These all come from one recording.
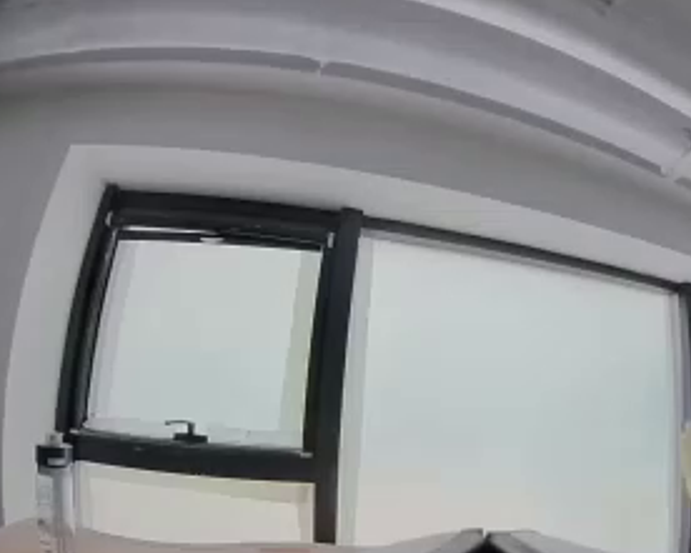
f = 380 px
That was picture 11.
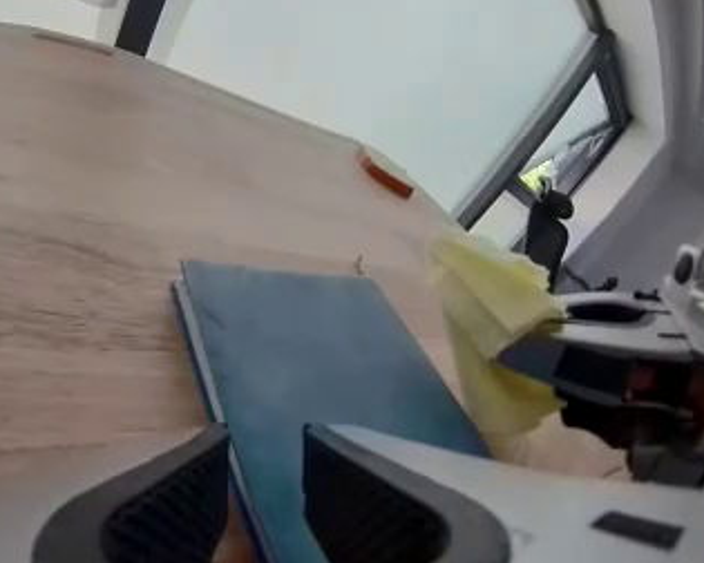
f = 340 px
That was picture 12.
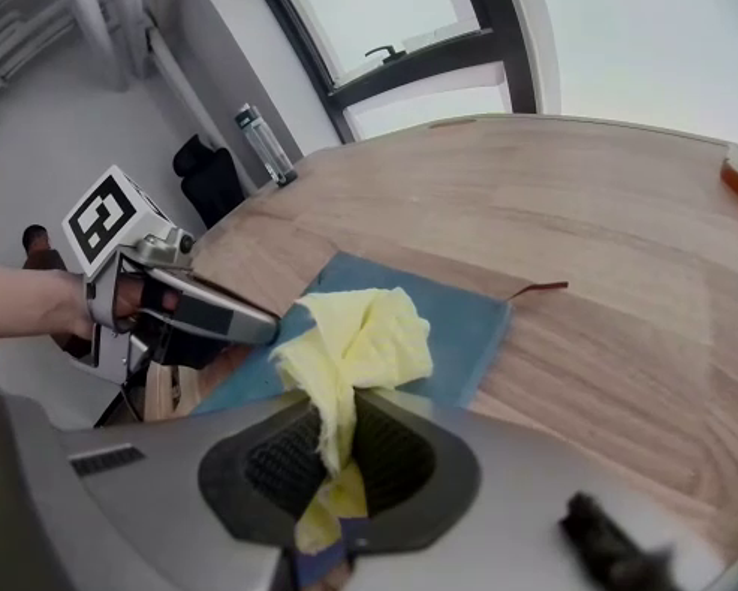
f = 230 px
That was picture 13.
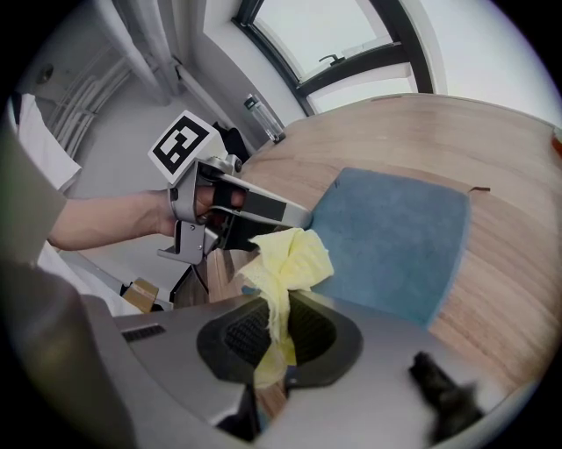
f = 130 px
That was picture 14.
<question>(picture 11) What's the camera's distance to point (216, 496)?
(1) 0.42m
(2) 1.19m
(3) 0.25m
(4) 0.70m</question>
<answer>(2)</answer>
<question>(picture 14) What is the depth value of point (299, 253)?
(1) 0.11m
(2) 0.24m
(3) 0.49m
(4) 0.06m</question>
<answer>(1)</answer>
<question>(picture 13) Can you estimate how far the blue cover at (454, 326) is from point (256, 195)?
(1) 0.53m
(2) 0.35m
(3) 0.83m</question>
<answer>(3)</answer>
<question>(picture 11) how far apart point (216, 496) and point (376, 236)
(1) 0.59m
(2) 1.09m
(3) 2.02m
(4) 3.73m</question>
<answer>(2)</answer>
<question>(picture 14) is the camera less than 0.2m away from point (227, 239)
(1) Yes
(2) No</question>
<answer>(1)</answer>
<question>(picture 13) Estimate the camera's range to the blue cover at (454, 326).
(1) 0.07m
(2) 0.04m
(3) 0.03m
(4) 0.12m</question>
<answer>(4)</answer>
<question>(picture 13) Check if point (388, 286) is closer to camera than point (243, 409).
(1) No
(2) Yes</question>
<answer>(1)</answer>
